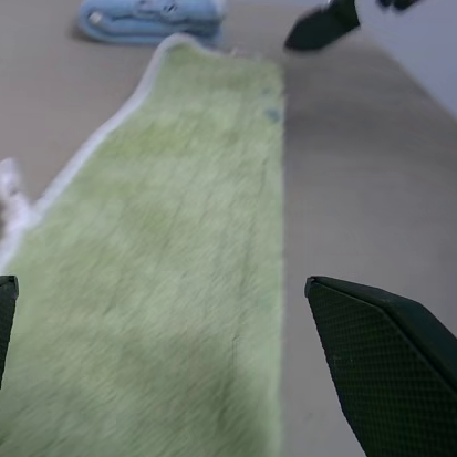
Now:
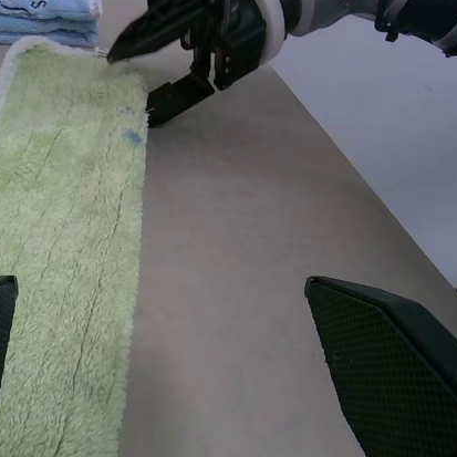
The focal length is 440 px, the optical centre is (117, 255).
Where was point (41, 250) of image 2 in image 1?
[200, 200]
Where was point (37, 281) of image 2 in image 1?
[196, 225]
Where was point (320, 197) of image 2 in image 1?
[451, 175]
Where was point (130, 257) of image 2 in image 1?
[274, 211]
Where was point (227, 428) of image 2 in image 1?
hidden
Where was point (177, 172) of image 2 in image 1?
[308, 148]
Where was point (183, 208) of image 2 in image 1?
[317, 177]
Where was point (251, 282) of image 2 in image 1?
[388, 239]
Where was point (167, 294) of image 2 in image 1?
[311, 242]
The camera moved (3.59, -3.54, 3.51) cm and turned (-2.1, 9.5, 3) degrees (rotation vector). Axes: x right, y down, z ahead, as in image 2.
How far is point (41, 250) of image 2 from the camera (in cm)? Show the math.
Match in image 1: (200, 200)
Lens distortion: small
With the camera's turn undone = (200, 200) rotated by (2.1, -9.5, -3) degrees = (123, 182)
Parallax in x = 123 - 41 = 82 px
Pixels from centre = 123 - 117 = 6 px
Depth = (focal length * move right - pixels from centre * move ahead) / parallax = (440 * 3.59 - 6 * 3.51) / 82 = (1579.6 - 21.06) / 82 = 1558.54 / 82 = 19.0 cm
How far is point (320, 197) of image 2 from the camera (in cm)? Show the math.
Match in image 1: (451, 175)
Lens distortion: too large to triangulate
Estimated depth: about 27.1 cm
